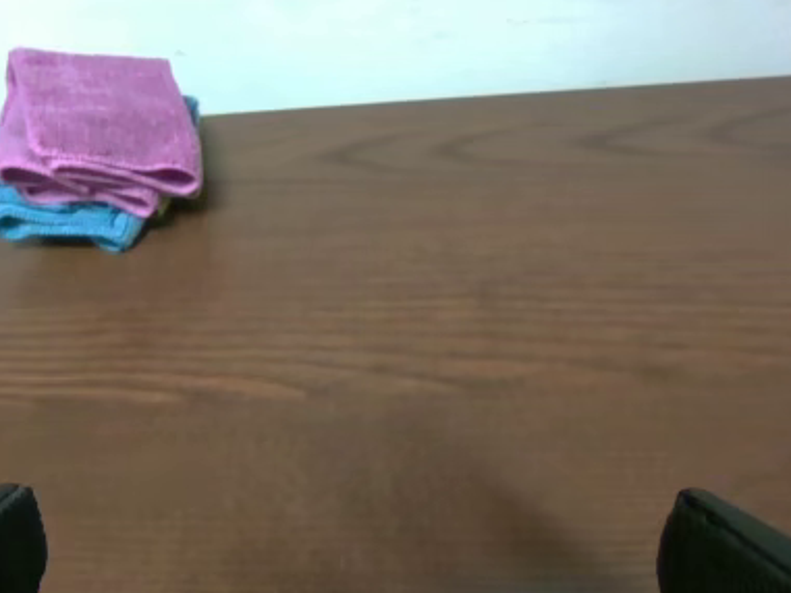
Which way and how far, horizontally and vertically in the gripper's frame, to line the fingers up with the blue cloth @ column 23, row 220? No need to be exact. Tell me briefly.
Go 21 cm to the left and 8 cm down.
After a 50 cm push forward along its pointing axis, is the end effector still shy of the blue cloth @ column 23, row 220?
No.
